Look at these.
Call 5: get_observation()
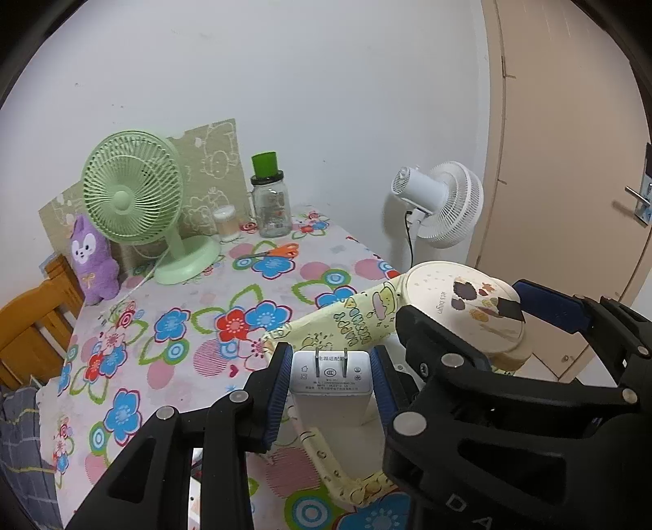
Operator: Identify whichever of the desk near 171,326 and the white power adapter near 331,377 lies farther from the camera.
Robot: desk
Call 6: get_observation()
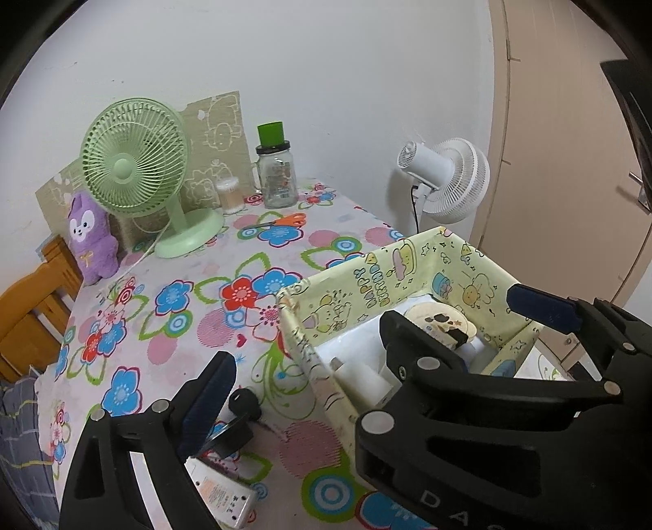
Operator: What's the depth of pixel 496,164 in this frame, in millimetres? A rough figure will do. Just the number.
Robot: 866
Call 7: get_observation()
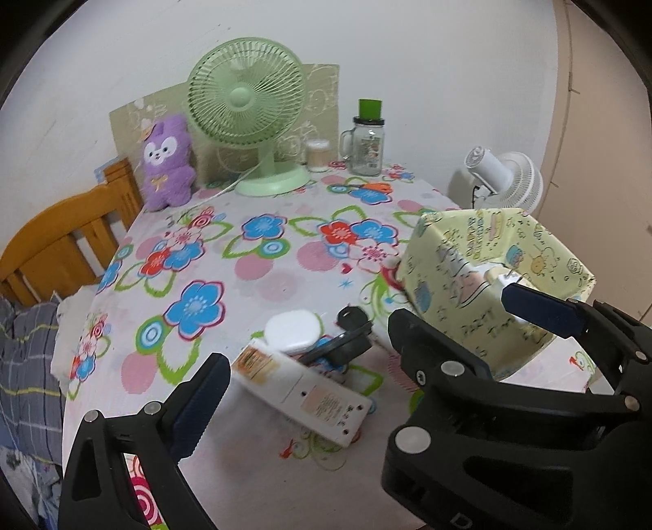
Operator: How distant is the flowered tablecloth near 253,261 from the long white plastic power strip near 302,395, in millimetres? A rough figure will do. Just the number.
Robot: 204
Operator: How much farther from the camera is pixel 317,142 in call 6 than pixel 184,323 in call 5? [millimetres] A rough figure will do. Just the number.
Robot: 246
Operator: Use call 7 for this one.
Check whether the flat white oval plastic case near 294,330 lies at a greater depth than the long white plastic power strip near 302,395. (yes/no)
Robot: yes
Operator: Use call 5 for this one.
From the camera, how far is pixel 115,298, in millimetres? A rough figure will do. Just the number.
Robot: 427
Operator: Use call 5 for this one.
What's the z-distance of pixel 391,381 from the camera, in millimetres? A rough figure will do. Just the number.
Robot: 84
